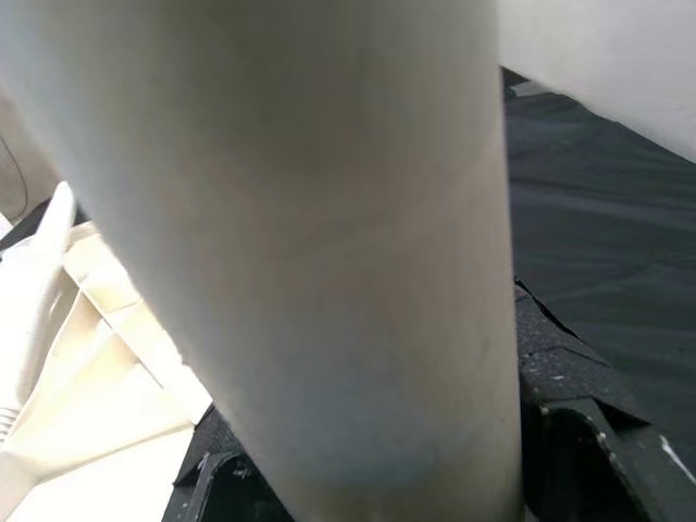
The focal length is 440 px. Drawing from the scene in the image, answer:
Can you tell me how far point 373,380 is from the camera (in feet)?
0.18

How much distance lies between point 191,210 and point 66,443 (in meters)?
0.24

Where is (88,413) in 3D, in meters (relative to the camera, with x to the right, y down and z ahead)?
(-0.137, 0.083, 0.230)

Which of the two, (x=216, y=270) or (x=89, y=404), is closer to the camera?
(x=216, y=270)

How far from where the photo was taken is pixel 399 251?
0.157 ft

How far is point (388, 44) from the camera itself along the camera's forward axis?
4.1cm

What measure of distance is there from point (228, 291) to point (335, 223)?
0.01 metres

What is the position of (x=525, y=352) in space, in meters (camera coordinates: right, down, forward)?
(0.026, 0.014, 0.063)

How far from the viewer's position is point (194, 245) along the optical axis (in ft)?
0.15

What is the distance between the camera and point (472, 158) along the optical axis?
0.05m

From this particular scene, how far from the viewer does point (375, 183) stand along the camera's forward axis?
4.5 centimetres

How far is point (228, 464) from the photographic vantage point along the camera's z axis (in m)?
0.06

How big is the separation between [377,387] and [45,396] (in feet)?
0.81

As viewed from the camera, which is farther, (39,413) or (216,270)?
(39,413)

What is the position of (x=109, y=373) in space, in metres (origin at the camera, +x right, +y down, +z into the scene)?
(-0.133, 0.066, 0.244)

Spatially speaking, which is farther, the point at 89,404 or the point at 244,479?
the point at 89,404

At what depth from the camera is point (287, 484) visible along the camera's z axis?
0.195 ft

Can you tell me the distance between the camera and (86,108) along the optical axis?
0.04 meters

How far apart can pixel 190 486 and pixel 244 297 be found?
3.2 centimetres

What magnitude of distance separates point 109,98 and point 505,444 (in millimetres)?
61
